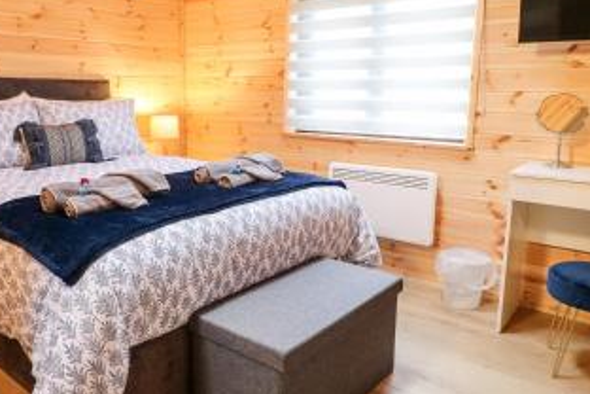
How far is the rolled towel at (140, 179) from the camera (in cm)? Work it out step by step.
Edges: (106, 175), (166, 179)
True span ≈ 25.7 cm
Span in the image = sqrt((166 - 106)^2 + (179 - 175)^2) = 60 px
Focal length ≈ 540 px
Depth = focal length * true span / span in the image = 540 * 25.7 / 60 = 231.3 cm
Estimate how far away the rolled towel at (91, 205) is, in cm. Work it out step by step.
Edges: (63, 212), (111, 201)
True span ≈ 18.1 cm
Span in the image = sqrt((111 - 63)^2 + (212 - 201)^2) = 49 px
Depth = focal length * true span / span in the image = 540 * 18.1 / 49 = 199.5 cm
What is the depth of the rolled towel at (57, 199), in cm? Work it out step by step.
Edges: (40, 192), (77, 192)
True span ≈ 14.4 cm
Span in the image = 77 - 40 = 37 px
Depth = focal length * true span / span in the image = 540 * 14.4 / 37 = 210.2 cm
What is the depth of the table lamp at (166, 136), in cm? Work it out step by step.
Edges: (164, 113), (164, 154)
True span ≈ 31.9 cm
Span in the image = 154 - 113 = 41 px
Depth = focal length * true span / span in the image = 540 * 31.9 / 41 = 420.1 cm
